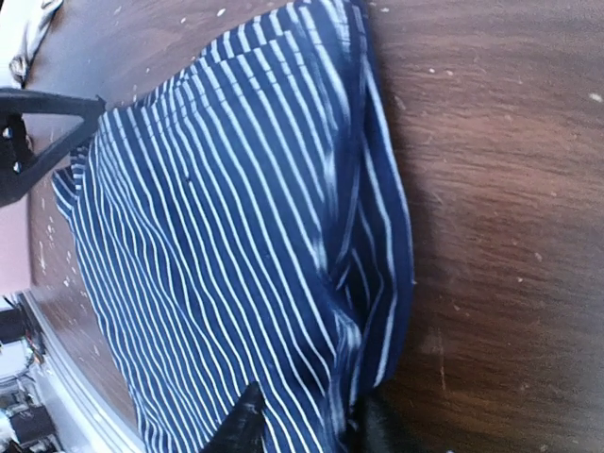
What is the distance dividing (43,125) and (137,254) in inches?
10.94

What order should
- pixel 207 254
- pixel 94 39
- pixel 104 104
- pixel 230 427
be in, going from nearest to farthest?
pixel 230 427, pixel 207 254, pixel 104 104, pixel 94 39

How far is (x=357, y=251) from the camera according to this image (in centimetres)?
8.5

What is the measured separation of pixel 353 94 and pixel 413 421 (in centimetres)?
9.8

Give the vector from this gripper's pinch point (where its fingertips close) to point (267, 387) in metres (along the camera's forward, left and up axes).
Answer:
(0.014, 0.016, -0.005)

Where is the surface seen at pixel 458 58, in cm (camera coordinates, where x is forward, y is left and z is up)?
(7.0, -4.0, 4.4)

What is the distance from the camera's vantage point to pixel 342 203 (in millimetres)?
83

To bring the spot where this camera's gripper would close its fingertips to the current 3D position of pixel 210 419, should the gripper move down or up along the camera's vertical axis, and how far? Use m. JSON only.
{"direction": "down", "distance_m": 0.037}

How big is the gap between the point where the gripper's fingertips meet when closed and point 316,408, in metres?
0.008

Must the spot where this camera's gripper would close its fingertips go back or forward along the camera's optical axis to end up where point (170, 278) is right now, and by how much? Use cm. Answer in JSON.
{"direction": "forward", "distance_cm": 3.5}

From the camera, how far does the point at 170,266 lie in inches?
4.96

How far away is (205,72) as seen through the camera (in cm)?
10.9

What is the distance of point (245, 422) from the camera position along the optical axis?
67 mm

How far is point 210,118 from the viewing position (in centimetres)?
10.8

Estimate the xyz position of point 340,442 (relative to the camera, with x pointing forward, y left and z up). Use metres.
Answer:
(0.077, -0.010, -0.062)

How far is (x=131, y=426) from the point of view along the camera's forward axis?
0.20m

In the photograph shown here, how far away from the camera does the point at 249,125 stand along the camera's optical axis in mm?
100

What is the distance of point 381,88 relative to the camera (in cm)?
8.2

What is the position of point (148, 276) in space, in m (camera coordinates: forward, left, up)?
(0.136, 0.074, -0.024)

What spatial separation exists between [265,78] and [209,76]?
1.09 inches

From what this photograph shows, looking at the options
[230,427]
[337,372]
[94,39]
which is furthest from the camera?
[94,39]

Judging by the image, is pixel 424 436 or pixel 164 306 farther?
pixel 164 306

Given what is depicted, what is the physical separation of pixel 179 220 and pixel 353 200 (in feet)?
0.24

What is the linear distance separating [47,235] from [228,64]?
0.30 m

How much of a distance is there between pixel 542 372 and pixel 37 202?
17.60 inches

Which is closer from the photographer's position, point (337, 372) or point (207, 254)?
point (337, 372)

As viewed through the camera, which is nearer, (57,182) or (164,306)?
(164,306)
